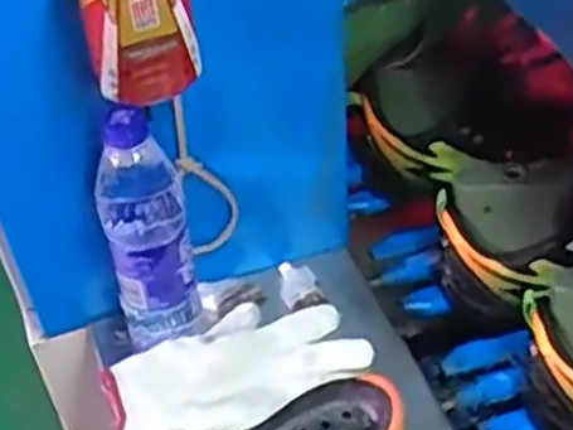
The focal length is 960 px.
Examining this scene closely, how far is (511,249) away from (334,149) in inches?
6.31

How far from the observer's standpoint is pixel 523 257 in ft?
2.52

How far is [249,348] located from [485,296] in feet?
0.67

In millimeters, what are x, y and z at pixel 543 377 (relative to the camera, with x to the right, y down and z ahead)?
(187, 119, 713)

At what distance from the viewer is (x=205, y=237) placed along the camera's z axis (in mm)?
775

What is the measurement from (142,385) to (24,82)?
23.7 cm

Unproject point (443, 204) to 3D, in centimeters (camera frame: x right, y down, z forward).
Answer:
(12.3, -0.8, 76.6)

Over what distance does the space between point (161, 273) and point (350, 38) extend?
23.4 centimetres

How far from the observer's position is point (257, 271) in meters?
0.82

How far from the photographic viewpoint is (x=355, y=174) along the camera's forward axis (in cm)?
93.5

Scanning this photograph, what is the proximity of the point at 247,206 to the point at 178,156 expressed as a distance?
0.11 m

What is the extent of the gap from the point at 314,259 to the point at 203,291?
0.331 ft

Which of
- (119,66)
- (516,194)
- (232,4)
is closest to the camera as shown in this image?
(119,66)

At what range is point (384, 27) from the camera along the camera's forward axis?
76.8cm

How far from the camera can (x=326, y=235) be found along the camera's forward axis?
0.82m

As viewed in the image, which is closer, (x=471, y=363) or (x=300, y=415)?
(x=300, y=415)

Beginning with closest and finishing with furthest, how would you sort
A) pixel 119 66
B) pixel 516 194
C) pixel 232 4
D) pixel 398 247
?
pixel 119 66 < pixel 232 4 < pixel 516 194 < pixel 398 247

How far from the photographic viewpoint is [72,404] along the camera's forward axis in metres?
0.86

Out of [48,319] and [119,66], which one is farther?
[48,319]

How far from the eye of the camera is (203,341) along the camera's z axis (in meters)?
0.74

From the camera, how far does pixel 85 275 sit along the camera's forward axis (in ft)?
2.81

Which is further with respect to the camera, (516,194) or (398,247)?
(398,247)

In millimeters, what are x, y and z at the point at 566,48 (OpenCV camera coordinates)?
(216, -128, 767)
